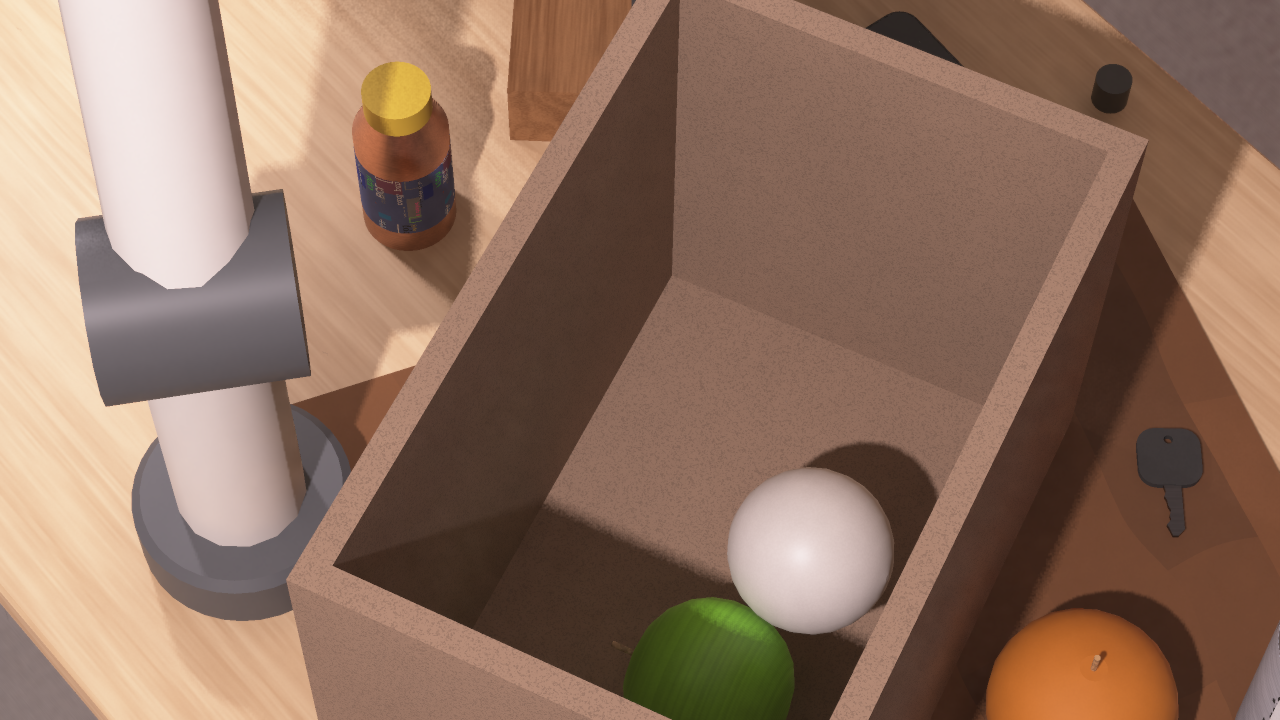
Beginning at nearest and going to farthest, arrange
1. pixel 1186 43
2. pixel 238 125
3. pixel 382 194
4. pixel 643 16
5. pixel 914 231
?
pixel 238 125, pixel 643 16, pixel 914 231, pixel 382 194, pixel 1186 43

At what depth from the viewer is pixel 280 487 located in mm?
1205

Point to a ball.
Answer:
(810, 550)

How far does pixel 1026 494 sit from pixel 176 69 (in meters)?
0.413

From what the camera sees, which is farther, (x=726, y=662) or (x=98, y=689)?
(x=98, y=689)

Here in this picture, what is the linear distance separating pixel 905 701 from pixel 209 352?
285 mm

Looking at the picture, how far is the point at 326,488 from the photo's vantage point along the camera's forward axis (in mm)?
1243

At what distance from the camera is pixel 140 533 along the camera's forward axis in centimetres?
123.5

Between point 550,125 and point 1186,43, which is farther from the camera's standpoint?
point 1186,43

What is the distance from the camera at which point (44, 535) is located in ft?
4.177

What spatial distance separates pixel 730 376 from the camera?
1307mm

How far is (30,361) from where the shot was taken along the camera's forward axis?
1.316 m

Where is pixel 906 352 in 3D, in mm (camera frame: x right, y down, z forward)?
(116, -3, 1294)

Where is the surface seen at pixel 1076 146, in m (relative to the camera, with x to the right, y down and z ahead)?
(0.163, -0.080, 1.113)

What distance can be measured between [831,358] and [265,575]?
270 mm

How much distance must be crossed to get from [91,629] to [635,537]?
23.3 cm

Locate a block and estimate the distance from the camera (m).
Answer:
(555, 59), 1.349 m

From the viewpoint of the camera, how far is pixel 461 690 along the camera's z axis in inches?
40.46

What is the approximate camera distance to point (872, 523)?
116.8 centimetres
